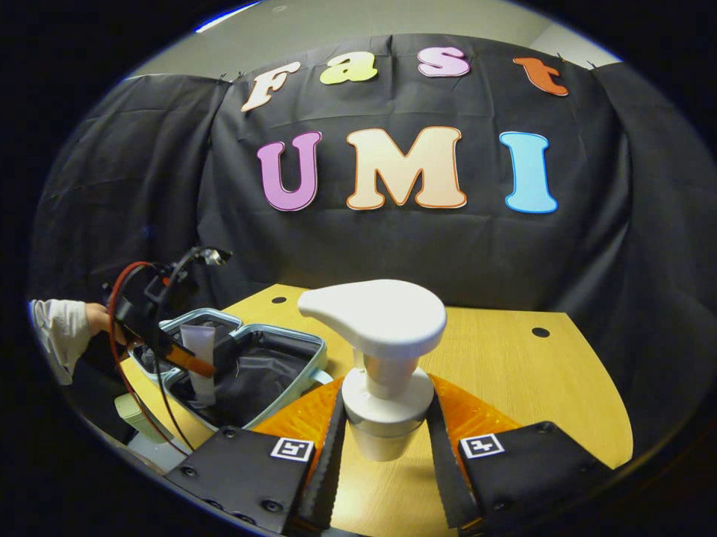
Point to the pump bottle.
382,359

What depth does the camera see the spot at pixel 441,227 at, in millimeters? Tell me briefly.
686 mm or so.

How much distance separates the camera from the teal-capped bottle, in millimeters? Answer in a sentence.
There isn't a teal-capped bottle in this view.

